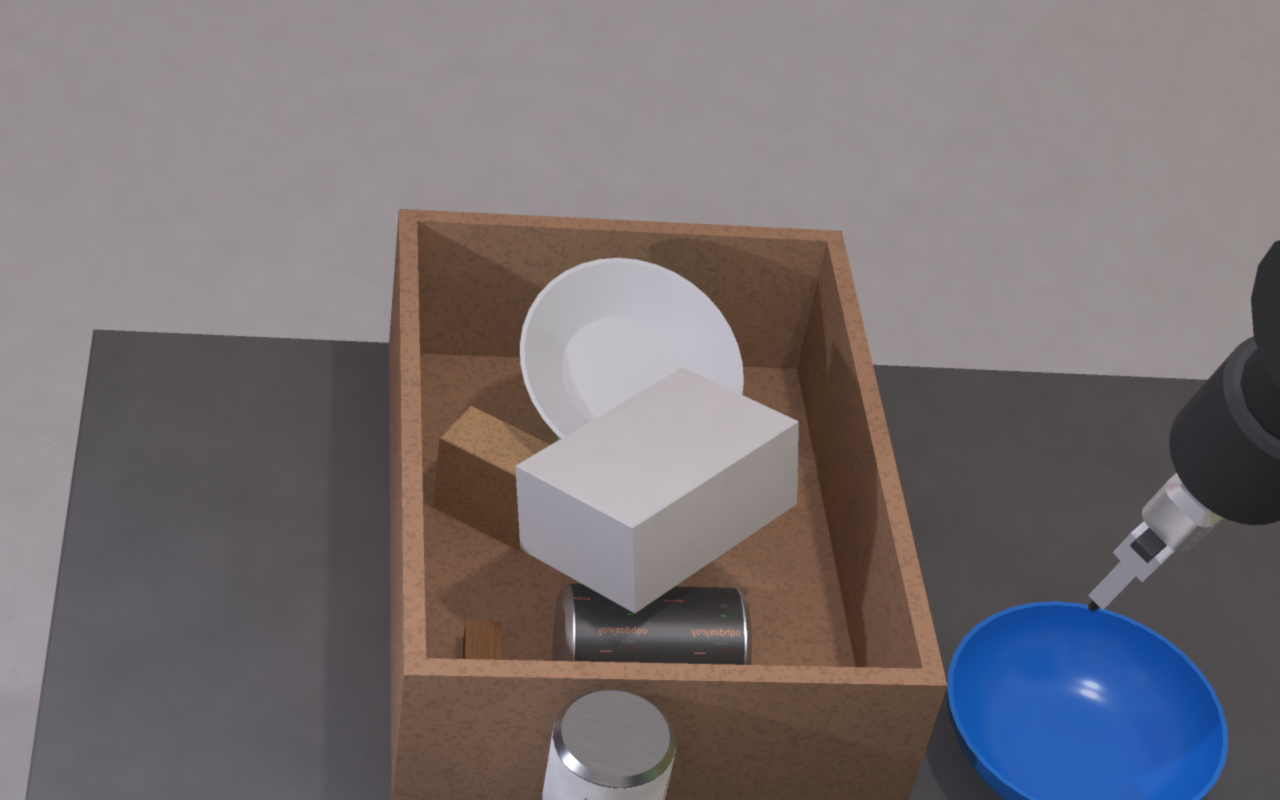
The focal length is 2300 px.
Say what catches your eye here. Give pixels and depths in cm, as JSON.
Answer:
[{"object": "box", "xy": [483, 473], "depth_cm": 144.5}]

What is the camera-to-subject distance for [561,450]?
134.6cm

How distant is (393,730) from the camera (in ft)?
4.354

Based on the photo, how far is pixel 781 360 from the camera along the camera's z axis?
162.9cm

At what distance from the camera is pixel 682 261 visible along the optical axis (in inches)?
61.37

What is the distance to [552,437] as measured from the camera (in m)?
1.552

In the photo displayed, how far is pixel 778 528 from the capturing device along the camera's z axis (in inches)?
59.69

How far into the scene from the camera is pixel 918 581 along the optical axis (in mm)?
1333

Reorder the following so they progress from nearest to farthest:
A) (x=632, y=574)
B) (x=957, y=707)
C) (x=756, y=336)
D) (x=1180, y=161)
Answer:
(x=632, y=574) → (x=957, y=707) → (x=756, y=336) → (x=1180, y=161)

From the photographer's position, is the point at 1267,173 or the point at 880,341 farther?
the point at 1267,173

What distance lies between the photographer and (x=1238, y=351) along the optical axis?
3.184ft

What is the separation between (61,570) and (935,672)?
0.538 meters

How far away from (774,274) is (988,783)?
402 mm

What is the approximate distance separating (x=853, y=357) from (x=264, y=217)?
4.398 feet

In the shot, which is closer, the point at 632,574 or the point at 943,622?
the point at 632,574

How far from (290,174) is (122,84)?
264mm

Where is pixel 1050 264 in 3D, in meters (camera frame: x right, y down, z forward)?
(0.498, -0.164, 2.798)

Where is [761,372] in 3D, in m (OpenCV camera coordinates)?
(0.086, -0.019, 1.628)
